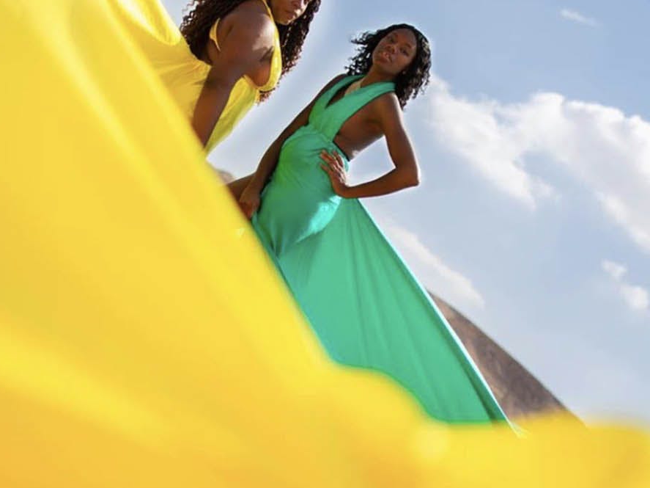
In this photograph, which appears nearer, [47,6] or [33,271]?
[33,271]

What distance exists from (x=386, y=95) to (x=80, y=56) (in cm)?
220

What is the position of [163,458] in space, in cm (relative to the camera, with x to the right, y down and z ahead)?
(-30, 40, 182)

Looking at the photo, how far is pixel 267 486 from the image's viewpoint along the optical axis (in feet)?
6.13

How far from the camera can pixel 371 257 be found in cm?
424

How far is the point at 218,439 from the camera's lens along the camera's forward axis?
1862mm

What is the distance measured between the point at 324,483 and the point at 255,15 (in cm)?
201

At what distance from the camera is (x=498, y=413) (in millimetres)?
3769

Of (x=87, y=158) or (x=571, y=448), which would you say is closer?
(x=87, y=158)

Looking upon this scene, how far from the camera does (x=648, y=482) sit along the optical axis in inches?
102

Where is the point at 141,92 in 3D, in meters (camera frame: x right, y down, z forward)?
(-0.41, -0.34, 2.21)

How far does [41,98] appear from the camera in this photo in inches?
82.3

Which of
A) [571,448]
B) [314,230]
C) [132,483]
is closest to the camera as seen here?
[132,483]

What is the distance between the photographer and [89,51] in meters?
2.25

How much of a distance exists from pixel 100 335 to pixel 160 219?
278 mm

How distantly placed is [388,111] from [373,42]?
66cm

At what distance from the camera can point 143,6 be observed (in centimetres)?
322

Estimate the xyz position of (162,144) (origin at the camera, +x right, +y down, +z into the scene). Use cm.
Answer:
(-35, -21, 213)

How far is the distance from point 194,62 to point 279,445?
1.86m

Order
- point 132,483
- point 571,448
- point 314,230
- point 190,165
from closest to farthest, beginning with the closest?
1. point 132,483
2. point 190,165
3. point 571,448
4. point 314,230

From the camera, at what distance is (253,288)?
2032 mm

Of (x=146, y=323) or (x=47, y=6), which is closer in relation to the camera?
(x=146, y=323)

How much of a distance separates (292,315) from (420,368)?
6.29ft
